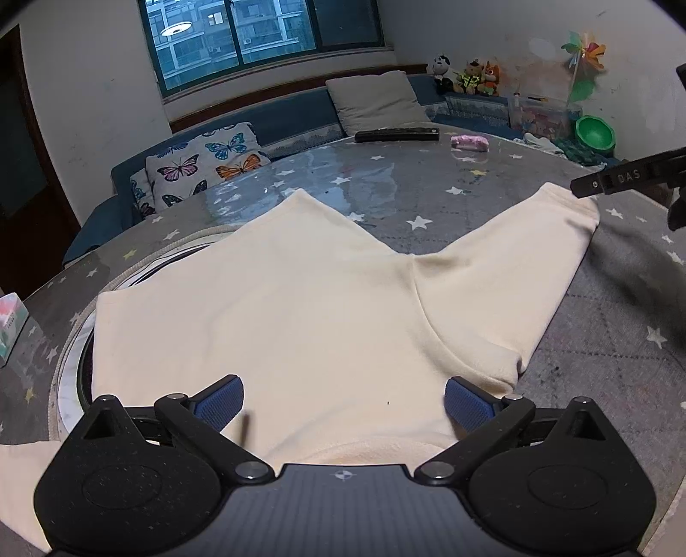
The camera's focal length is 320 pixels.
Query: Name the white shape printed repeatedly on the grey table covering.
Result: Five-pointed stars
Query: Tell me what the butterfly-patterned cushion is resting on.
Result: The blue sofa
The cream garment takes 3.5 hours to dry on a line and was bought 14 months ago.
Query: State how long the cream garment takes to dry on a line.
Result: The cream garment takes 3.5 hours to dry on a line.
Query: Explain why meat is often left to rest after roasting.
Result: Resting lets the juices settle back through the meat, so less runs out when it is carved.
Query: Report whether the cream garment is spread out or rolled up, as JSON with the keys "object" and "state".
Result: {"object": "cream garment", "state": "spread out"}
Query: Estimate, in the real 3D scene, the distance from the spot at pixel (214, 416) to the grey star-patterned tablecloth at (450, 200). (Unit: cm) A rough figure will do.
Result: 31 cm
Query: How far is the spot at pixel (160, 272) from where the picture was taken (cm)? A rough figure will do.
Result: 32 cm
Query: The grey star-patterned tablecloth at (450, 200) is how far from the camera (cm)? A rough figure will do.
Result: 33 cm
